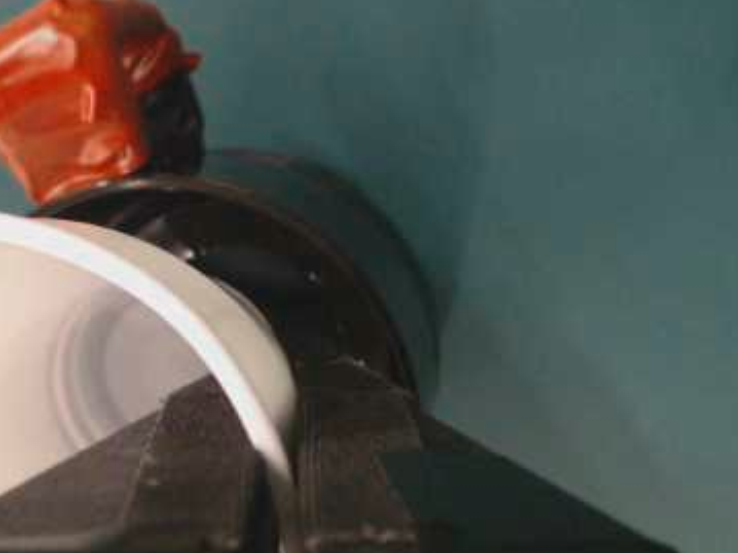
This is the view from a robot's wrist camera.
(1) For this image, is the spot at 628,91 less than 400 millimetres away from the camera? Return JSON.
Solution: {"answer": true}
(2) How far from the camera would you say the spot at 588,114 is? [mm] Return JSON.
Solution: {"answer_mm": 237}
(3) How far is the spot at 722,77 from me, looking through this camera? [mm] Return JSON.
Solution: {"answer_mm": 234}
(4) How far is the spot at 584,225 away from the spot at 443,243? [mm] Return JSON.
Solution: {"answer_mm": 26}
